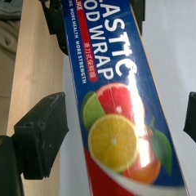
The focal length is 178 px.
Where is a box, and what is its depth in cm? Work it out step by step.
Pixel: (123, 122)
Opposite edges: (77, 104), (156, 91)
Apparent size = √((156 - 77)² + (104 - 91)²) = 80 px
True size ≈ 4.7 cm
Depth = focal length × true size / apparent size = 178 × 4.7 / 80 = 10.5 cm
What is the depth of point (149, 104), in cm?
10.1
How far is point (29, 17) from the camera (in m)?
0.276
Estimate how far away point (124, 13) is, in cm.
12.6
